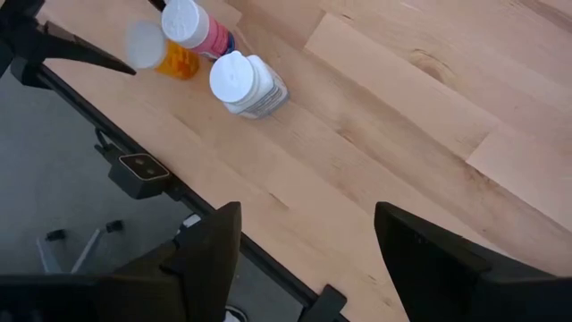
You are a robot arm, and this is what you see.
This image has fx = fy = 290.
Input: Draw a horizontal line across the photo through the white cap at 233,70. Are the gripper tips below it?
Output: yes
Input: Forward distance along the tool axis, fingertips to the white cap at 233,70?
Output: roughly 14.6 centimetres
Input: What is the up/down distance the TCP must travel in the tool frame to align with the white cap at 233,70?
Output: up 4.4 centimetres
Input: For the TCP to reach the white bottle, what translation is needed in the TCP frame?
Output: left 4.0 centimetres; up 3.3 centimetres; forward 14.0 centimetres
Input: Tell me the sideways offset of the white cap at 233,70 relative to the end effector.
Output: left 5.1 centimetres
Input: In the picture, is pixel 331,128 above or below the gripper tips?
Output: above
